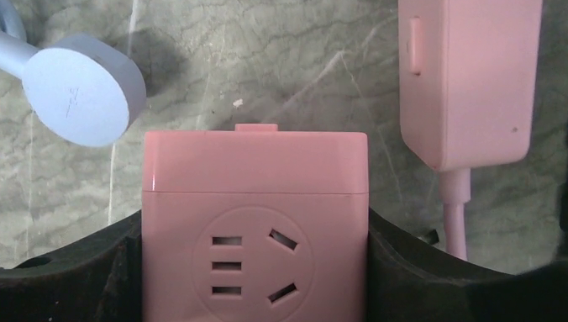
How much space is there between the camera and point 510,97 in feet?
0.335

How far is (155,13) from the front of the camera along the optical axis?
141 millimetres

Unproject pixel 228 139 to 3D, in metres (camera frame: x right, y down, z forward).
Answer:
(-0.014, -0.005, 0.090)

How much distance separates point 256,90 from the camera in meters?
0.148

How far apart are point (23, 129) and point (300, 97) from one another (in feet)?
0.413

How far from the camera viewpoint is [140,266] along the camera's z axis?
0.074 meters

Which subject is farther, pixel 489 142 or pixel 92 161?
pixel 92 161

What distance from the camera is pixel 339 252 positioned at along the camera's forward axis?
0.091 metres

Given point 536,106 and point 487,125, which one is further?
point 536,106

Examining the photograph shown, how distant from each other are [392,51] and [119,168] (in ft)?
0.418

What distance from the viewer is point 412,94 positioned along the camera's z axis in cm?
12.8

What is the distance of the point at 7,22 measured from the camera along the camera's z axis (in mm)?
131

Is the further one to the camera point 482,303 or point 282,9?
point 282,9

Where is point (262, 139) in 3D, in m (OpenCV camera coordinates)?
(-0.005, -0.005, 0.091)

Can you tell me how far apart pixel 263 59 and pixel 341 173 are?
0.073 meters

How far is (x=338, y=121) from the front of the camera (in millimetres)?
150

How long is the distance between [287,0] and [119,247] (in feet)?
0.344

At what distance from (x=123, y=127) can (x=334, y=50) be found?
8.3cm

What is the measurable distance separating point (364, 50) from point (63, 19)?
122 millimetres

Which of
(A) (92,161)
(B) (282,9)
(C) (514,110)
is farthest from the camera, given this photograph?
(A) (92,161)

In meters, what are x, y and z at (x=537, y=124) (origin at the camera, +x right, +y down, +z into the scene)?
(0.101, -0.014, 0.145)

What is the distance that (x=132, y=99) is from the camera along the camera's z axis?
12.0 cm

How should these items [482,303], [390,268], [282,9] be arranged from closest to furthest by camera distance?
[482,303] → [390,268] → [282,9]
